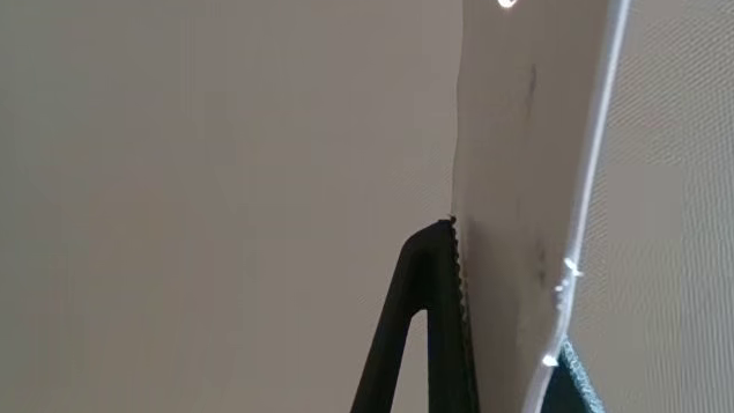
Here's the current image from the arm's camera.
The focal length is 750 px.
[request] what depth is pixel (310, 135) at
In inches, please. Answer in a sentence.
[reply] Pixel (310, 135) has a depth from the camera of 12.1 in.
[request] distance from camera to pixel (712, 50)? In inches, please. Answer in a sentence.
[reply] In this image, the depth of pixel (712, 50) is roughly 7.7 in.
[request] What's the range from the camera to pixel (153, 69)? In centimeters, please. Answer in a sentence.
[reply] Relative to the camera, pixel (153, 69) sits at a depth of 39.2 cm.
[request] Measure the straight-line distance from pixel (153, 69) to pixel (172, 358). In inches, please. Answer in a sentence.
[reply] The actual distance between pixel (153, 69) and pixel (172, 358) is close to 5.9 in.
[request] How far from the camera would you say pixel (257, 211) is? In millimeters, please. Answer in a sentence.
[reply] Measured from the camera, pixel (257, 211) is 336 mm away.
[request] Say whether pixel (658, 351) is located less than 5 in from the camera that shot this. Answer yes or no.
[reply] No
